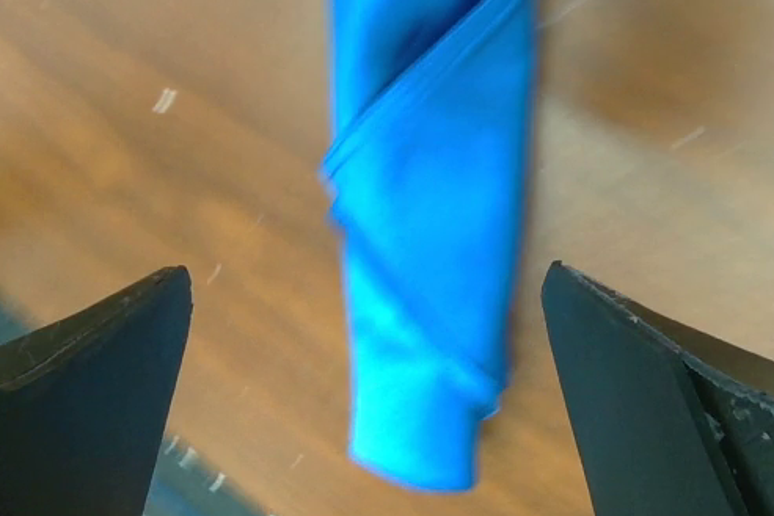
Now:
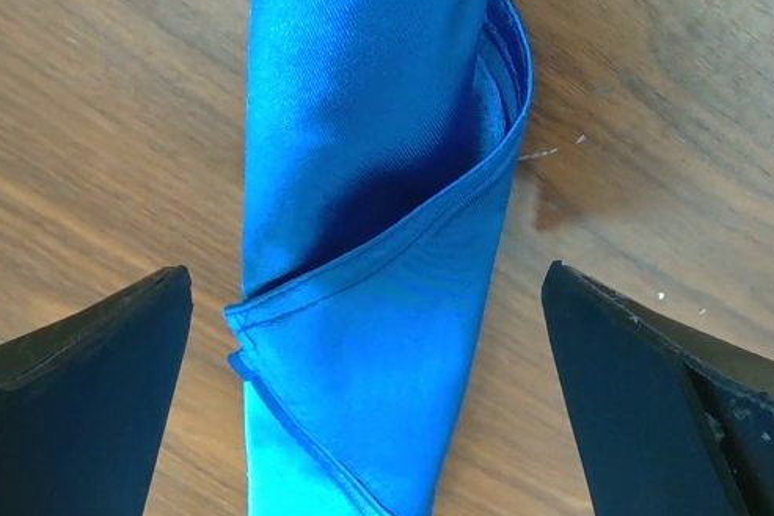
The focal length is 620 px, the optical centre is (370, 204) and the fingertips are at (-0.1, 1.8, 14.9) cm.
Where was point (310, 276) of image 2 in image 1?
[373, 109]
